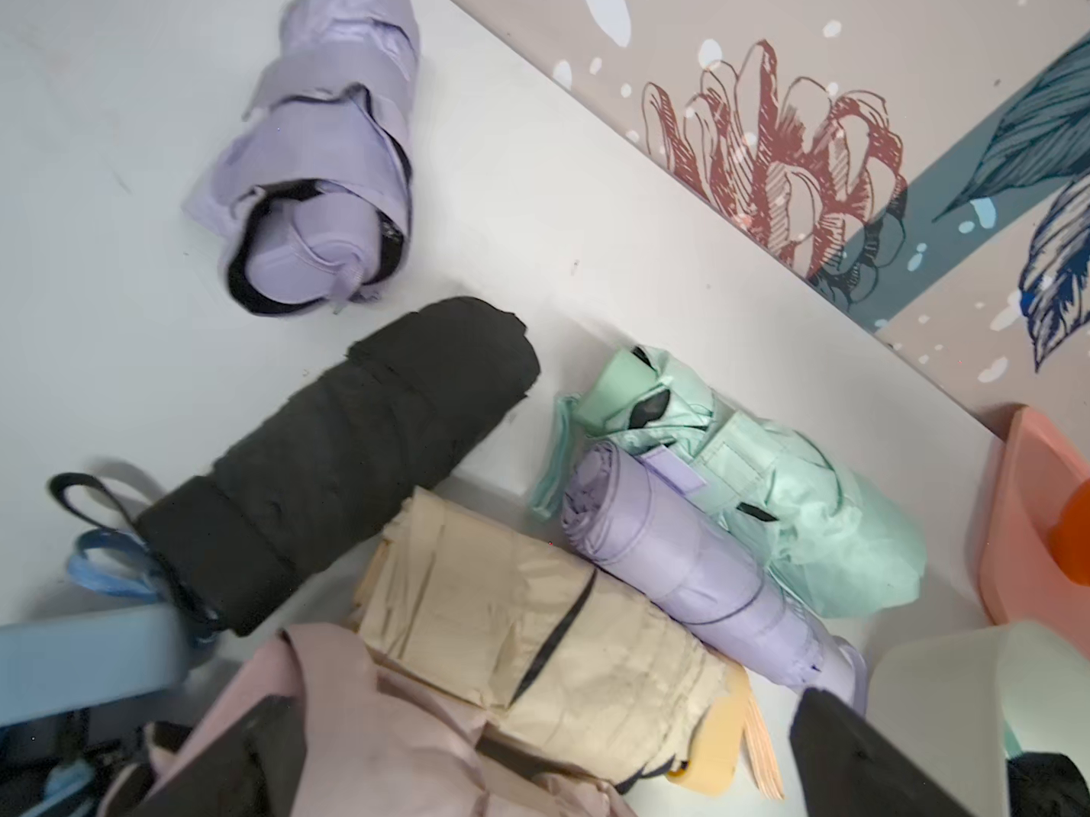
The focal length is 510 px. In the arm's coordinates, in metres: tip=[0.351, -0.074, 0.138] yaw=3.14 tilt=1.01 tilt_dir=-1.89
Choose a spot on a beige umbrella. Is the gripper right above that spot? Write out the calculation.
Beige umbrella: pixel (539, 610)
Going straight down, the gripper lands at: (432, 708)
Gap right in the picture ≈ 0.037 m
Gap up in the picture ≈ 0.029 m
Picture right, in the arm's axes = (cos(yaw), sin(yaw)) = (cos(3.14), sin(3.14)) = (-1.000, 0.002)
Picture up, in the arm's axes = (-sin(yaw), cos(yaw)) = (-0.002, -1.000)
Move = gap right × picture right + gap up × picture up = 0.037 × (-1.000, 0.002) + 0.029 × (-0.002, -1.000) = (-0.037, -0.029) m
Target = tip + move = (0.351, -0.074) + (-0.037, -0.029) = (0.314, -0.103) m
Length of the move = √((-0.037)² + (-0.029)²) = 0.047 m
Lined up (within 0.02 m)? 0.047 ≥ 0.02, so no
